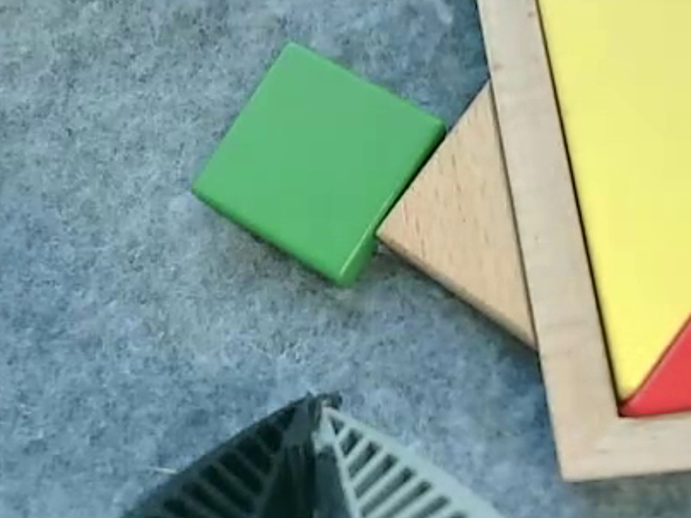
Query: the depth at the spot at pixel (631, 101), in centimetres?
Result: About 13 centimetres.
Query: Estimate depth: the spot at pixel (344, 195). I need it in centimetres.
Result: Somewhere near 14 centimetres.
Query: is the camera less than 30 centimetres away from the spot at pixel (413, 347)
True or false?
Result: True.
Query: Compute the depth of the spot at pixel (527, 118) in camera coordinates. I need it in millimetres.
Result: Estimated at 134 millimetres.
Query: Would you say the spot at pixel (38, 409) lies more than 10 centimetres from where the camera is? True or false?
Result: True.
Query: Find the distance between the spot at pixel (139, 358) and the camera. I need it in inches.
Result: About 6 inches from the camera.
